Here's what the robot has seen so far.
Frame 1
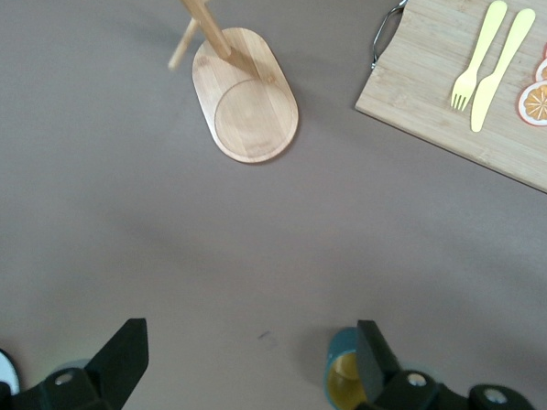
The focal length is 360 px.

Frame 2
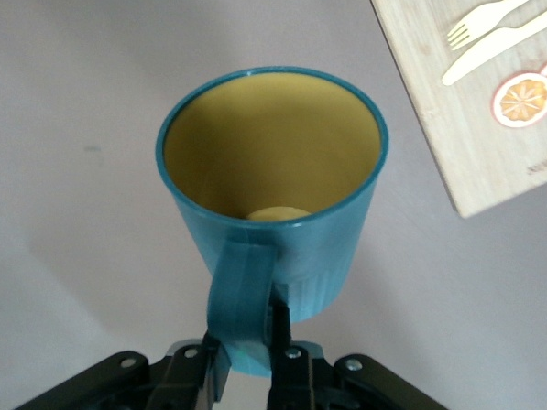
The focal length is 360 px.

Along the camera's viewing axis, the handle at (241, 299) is 111 mm out.
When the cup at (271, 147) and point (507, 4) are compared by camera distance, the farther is point (507, 4).
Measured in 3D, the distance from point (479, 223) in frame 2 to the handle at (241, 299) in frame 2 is 447 mm.
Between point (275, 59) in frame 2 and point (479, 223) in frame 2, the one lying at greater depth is point (479, 223) in frame 2.
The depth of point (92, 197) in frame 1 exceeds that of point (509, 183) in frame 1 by 107 mm.
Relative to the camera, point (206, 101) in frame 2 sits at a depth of 149 mm.
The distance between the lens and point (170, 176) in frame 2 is 134 mm.
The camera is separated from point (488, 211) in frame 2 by 452 mm.
